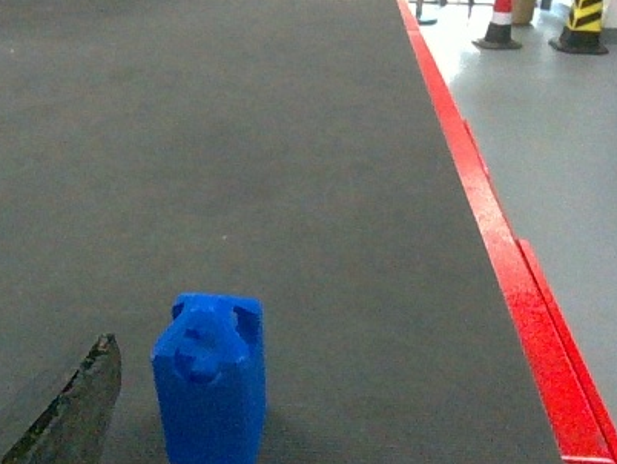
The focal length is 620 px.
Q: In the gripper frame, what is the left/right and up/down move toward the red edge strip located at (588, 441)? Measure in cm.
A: You'd move 14.3cm to the right and 21.6cm down.
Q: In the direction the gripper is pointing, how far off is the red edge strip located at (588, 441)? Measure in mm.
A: Approx. 151mm.
